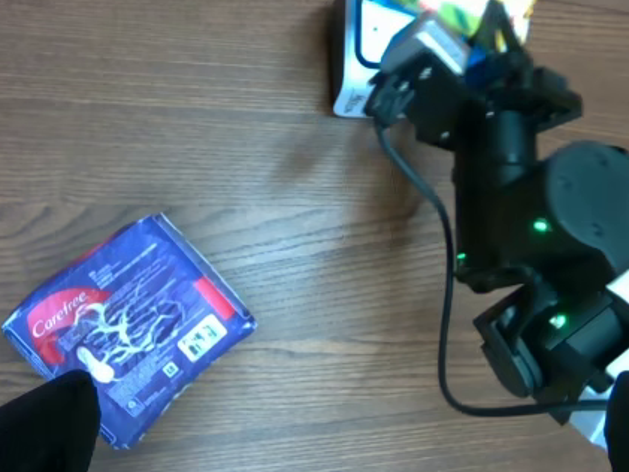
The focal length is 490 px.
pixel <371, 5> camera distance ... 408mm
pixel <307, 132> camera distance ... 466mm
pixel <332, 429> camera distance ... 437mm
pixel <369, 118> camera distance ... 483mm
pixel <431, 271> camera distance ... 479mm
